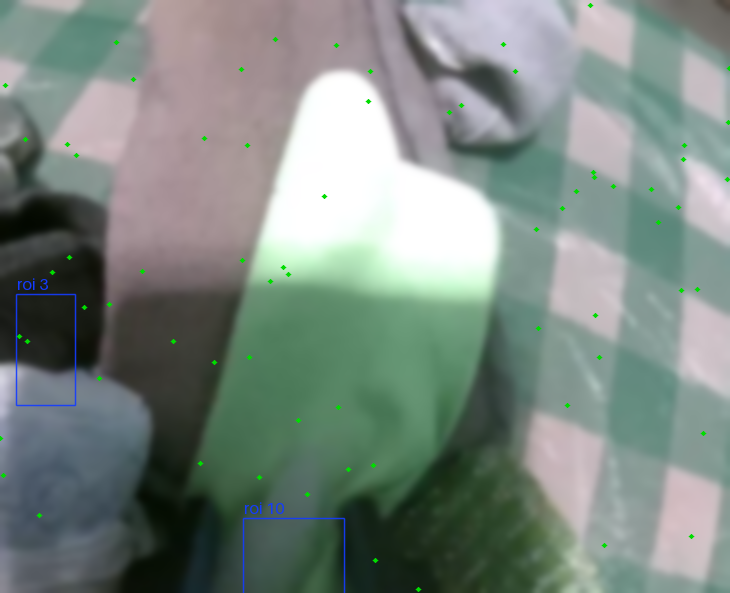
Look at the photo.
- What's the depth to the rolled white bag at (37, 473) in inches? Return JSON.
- {"result_in": 3.0}
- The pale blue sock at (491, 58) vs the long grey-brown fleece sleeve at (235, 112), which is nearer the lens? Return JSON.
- {"result": "long grey-brown fleece sleeve"}
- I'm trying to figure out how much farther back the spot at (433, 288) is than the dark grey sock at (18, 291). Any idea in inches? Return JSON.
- {"result_in": 1.0}
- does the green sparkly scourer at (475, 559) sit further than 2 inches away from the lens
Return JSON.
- {"result": true}
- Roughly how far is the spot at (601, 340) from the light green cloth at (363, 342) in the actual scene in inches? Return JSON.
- {"result_in": 3.7}
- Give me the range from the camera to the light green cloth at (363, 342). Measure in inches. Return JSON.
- {"result_in": 4.5}
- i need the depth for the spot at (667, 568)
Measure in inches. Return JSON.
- {"result_in": 5.4}
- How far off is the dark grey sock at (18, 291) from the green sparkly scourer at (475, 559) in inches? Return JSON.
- {"result_in": 4.7}
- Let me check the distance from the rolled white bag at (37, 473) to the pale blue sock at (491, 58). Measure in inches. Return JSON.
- {"result_in": 6.1}
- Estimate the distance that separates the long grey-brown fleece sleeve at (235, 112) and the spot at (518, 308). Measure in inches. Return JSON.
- {"result_in": 4.0}
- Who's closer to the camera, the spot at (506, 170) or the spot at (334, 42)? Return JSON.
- {"result": "spot at (334, 42)"}
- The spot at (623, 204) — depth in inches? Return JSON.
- {"result_in": 7.4}
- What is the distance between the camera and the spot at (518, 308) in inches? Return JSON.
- {"result_in": 6.5}
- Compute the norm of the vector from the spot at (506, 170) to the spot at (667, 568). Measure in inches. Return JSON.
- {"result_in": 5.8}
